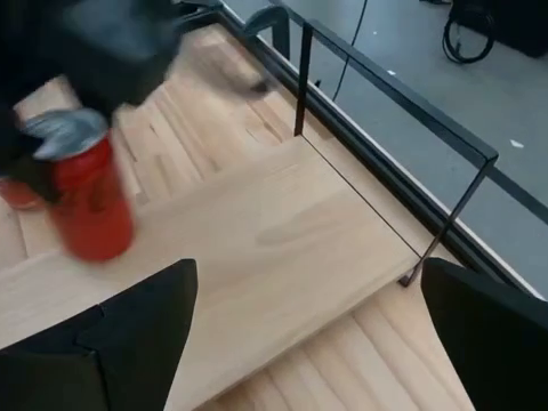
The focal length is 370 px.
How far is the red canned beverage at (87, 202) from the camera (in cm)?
30.4
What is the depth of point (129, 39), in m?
0.188
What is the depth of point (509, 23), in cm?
196.1
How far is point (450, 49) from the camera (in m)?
1.999
